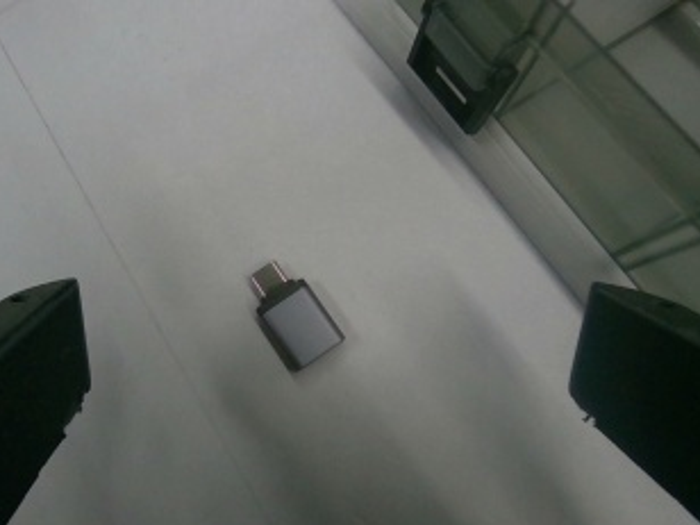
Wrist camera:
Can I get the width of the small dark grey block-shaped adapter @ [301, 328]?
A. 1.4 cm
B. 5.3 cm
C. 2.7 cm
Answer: A
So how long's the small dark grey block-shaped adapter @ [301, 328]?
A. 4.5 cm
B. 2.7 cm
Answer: B
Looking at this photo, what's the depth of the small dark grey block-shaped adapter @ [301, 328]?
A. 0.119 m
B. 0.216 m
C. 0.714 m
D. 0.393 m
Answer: A
